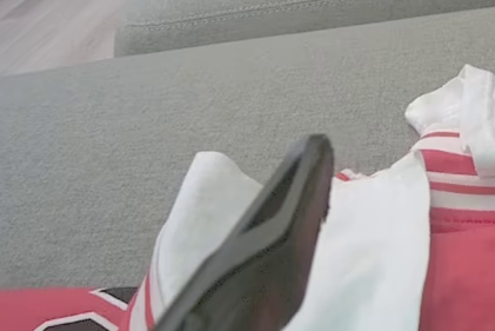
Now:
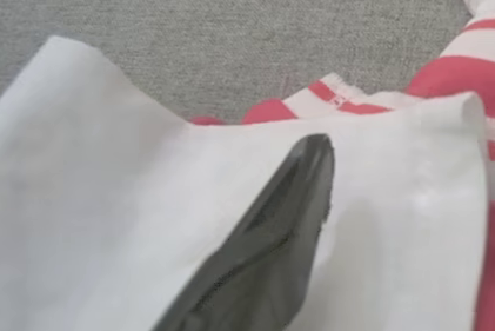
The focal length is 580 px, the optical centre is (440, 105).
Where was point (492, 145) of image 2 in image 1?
[431, 182]
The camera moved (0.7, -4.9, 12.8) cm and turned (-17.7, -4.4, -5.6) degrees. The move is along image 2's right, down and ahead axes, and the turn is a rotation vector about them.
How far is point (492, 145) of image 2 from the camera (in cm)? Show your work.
Match in image 1: (431, 182)
Lens distortion: small
Without the rotation = (431, 182) rotated by (17.7, 4.4, 5.6) degrees = (477, 2)
Parallax in y = 2 - 145 = -143 px
Pixels from centre = 2 - 105 = -103 px
Depth = (focal length × move down - pixels from centre × move ahead) / parallax = (580 × (-4.9) - (-103) × 12.8) / (-143) = (-2842 - (-1318.4)) / (-143) = -1523.6 / (-143) = 10.7 cm
